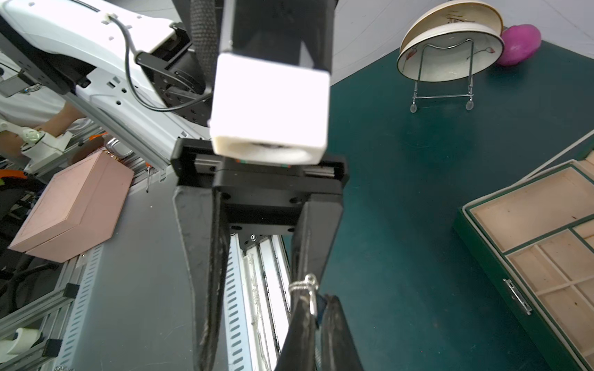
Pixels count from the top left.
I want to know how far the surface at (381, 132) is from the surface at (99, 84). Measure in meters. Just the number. 0.523
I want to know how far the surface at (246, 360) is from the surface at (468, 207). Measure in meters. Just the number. 0.400
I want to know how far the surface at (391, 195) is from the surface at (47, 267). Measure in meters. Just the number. 0.919
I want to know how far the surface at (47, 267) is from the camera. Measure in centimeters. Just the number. 70.2
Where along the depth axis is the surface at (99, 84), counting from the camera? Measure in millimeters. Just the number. 364
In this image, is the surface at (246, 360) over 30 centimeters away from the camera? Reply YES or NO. YES
